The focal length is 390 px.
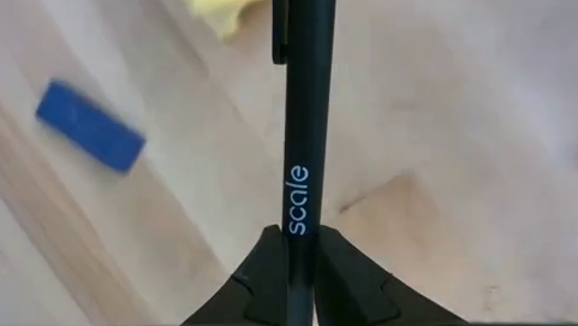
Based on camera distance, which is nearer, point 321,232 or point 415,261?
point 321,232

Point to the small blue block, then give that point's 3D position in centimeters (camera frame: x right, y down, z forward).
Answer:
(90, 124), at (-9.0, -1.7, 17.3)

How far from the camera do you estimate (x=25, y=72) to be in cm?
17.9

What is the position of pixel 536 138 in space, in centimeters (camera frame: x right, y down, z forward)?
(9.3, -0.9, 15.2)

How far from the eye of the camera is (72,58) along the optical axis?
0.175m

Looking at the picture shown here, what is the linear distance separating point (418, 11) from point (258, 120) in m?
0.075

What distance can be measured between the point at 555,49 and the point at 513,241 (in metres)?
0.073

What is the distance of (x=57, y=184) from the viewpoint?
180mm

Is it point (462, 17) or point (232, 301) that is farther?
point (462, 17)

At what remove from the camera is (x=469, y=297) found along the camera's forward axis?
0.158m

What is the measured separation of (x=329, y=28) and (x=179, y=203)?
0.117 metres

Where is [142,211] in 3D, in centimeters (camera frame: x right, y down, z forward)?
(-6.7, 2.2, 17.5)

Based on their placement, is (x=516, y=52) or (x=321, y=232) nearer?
(x=321, y=232)

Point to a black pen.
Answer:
(303, 111)

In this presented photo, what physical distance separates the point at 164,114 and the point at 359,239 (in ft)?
0.328

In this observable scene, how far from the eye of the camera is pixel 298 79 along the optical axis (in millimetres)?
83

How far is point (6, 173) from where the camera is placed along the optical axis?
7.23 inches

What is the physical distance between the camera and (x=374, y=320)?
2.51 inches

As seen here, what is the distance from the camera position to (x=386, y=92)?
158mm
